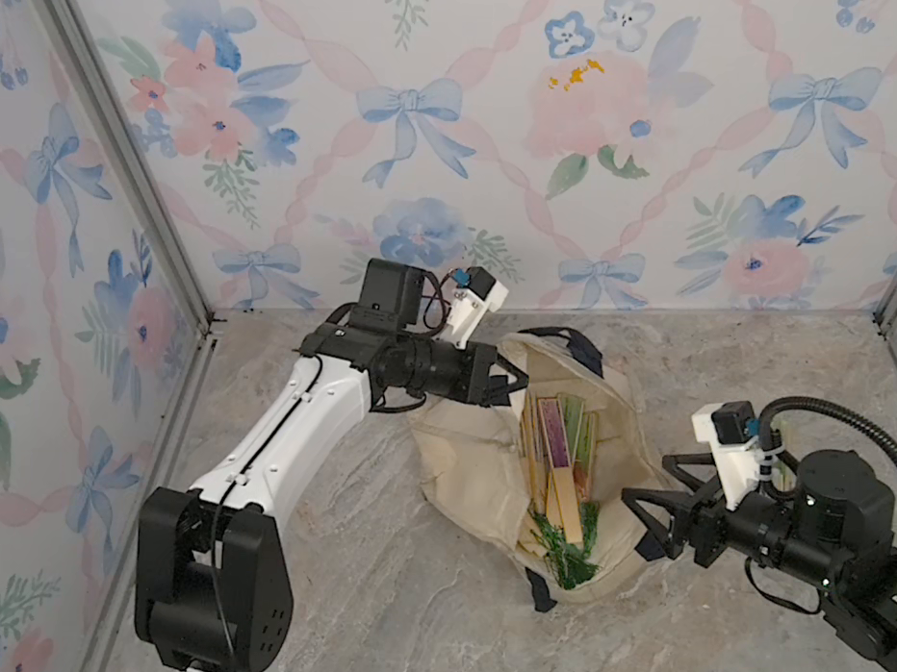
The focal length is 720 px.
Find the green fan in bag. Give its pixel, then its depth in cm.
(573, 562), 92.2 cm
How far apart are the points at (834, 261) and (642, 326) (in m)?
0.33
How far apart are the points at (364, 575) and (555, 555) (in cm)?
25.2
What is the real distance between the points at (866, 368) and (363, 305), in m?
0.87
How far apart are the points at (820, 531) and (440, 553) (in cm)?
52.6
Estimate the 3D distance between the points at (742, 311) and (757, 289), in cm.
5.1
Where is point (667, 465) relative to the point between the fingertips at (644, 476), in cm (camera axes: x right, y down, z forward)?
2.9, -0.8, 2.3
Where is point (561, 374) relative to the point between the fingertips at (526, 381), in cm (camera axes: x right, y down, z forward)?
4.0, -0.8, -0.3
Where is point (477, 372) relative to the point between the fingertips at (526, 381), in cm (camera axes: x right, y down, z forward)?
-5.4, -0.8, -8.7
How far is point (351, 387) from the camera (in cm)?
61.1
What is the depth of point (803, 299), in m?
1.26
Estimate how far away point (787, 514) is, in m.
0.64
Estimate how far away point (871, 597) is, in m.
0.56
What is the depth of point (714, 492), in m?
0.65
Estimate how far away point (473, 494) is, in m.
0.92
